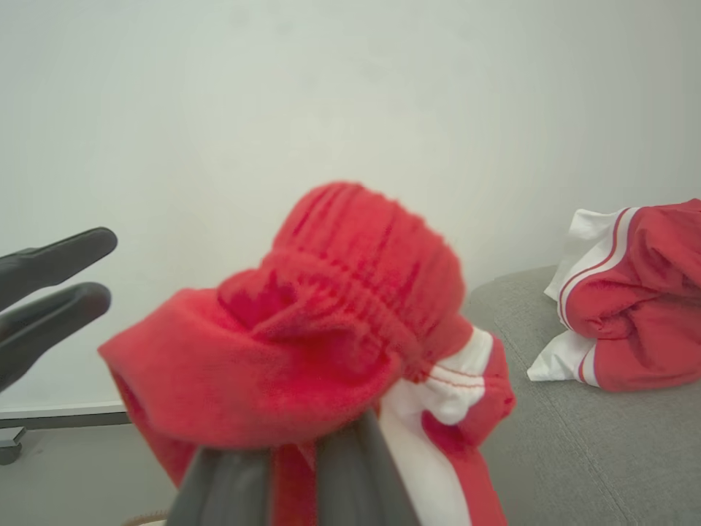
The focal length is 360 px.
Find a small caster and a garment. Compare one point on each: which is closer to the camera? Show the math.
Small caster: pixel (4, 455), depth: about 74.2 cm
Garment: pixel (662, 286), depth: about 26.2 cm
Comparison: 26.2 < 74.2
Closer: garment
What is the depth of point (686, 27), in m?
0.457
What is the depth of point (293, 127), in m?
0.561
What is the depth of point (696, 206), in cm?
26.3
